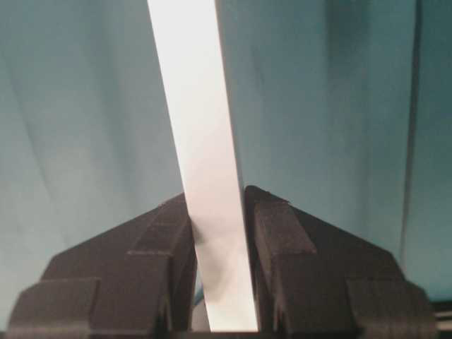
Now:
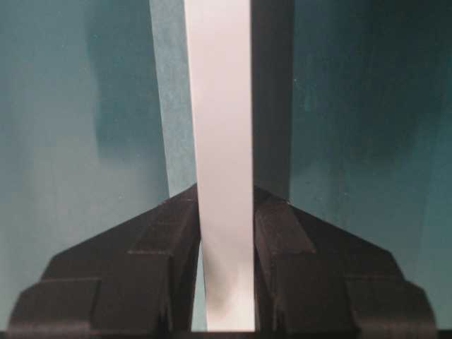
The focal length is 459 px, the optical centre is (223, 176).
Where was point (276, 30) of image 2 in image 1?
out of view
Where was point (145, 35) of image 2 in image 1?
out of view
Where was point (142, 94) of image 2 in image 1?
hidden
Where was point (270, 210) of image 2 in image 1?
on the gripper
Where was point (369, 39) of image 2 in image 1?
out of view
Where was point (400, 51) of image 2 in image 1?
out of view
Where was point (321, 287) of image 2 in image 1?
on the gripper
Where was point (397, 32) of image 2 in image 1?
out of view
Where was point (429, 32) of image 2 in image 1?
out of view
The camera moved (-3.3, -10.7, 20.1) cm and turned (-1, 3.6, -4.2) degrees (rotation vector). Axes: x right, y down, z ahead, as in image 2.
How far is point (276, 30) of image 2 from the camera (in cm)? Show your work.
In image 1: out of view, so can't triangulate
Depth by eye ≈ 14.9 cm
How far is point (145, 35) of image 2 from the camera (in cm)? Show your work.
In image 1: out of view, so can't triangulate
Depth by eye ≈ 15.0 cm
